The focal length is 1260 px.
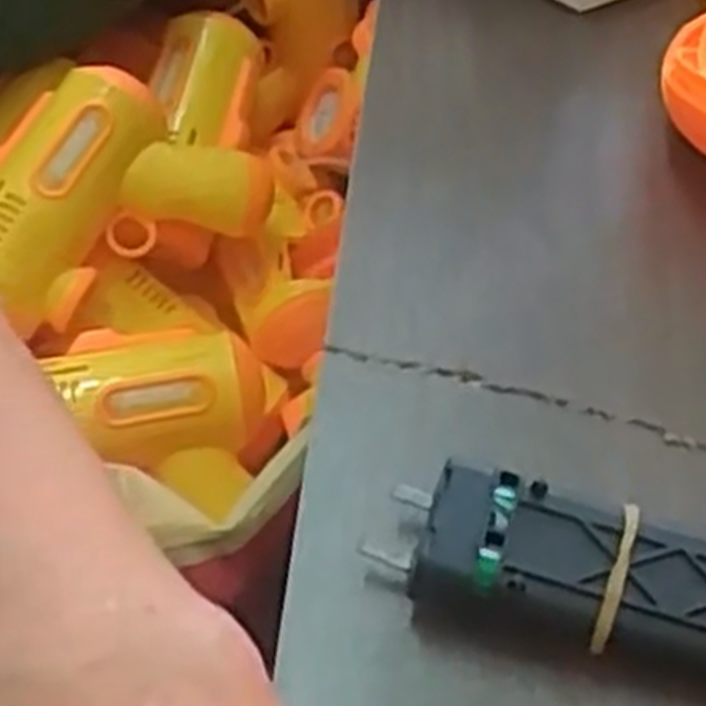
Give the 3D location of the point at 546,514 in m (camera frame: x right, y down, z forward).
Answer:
(0.045, 0.037, 0.294)

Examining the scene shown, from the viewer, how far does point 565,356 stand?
341 mm

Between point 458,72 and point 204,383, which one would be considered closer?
point 458,72

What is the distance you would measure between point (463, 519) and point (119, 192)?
37.1 centimetres

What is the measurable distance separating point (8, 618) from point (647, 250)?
0.669 ft

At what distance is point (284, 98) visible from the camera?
2.540ft

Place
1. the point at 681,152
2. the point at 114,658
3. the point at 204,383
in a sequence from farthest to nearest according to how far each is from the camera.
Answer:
1. the point at 204,383
2. the point at 681,152
3. the point at 114,658

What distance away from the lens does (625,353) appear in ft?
1.123

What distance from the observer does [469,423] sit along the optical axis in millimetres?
334

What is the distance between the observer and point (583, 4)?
410 millimetres

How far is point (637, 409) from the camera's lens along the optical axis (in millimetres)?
334

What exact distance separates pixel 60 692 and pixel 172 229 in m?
0.427

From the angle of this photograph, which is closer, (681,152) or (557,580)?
(557,580)

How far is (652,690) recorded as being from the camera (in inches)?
11.70

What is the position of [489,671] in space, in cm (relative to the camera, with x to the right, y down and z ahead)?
(3.2, 7.3, 30.0)

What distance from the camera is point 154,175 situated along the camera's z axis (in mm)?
619

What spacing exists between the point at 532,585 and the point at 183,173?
1.266 feet

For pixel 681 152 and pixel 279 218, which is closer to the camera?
pixel 681 152

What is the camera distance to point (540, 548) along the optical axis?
0.290 m

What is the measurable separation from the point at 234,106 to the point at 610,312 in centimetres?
35.9

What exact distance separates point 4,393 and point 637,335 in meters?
0.167

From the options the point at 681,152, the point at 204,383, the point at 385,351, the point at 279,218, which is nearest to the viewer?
the point at 385,351

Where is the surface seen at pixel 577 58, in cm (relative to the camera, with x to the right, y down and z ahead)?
(7.3, -9.6, 40.2)
